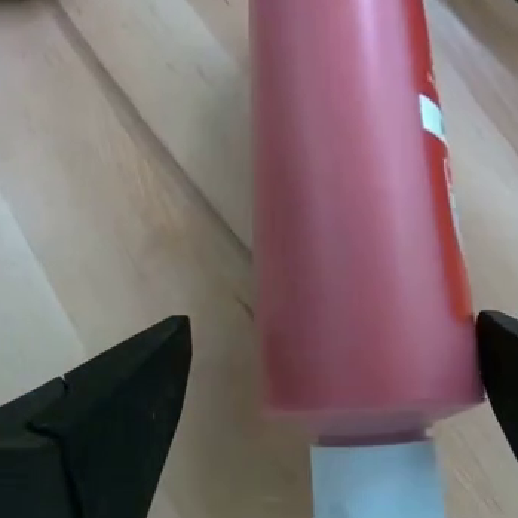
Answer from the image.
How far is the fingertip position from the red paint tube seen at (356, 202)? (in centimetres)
3.2 cm
